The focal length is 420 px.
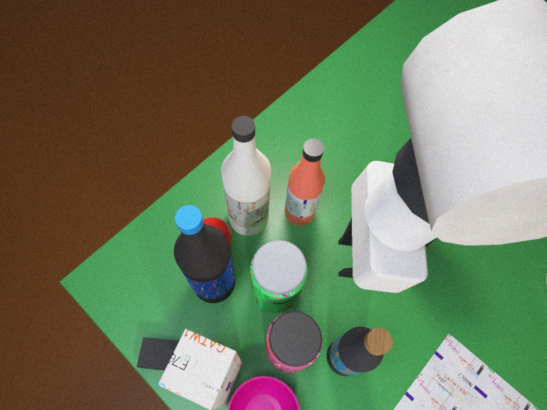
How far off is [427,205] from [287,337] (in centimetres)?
37.6

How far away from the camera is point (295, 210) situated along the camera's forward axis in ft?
2.437

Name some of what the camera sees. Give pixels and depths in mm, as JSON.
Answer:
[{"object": "bottle", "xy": [358, 350], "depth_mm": 539}, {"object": "box", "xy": [202, 370], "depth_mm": 494}]

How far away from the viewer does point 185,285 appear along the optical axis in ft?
2.446

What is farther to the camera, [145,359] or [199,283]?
[145,359]

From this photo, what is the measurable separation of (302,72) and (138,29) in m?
0.811

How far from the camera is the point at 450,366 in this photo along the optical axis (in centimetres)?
70.2

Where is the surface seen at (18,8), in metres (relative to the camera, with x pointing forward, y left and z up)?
(2.013, 1.230, 0.949)

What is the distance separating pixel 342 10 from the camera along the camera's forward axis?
2.075 metres

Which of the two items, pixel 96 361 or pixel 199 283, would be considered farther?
pixel 96 361

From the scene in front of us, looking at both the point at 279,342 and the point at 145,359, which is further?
the point at 145,359

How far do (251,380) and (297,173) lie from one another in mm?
328

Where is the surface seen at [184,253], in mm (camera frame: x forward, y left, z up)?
(542, 115, -64)

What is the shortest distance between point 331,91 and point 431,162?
2.374 feet

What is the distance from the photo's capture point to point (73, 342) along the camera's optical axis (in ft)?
4.562

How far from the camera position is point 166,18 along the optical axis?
6.611 ft

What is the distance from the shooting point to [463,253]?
0.787 m

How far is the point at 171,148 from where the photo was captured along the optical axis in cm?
171.3
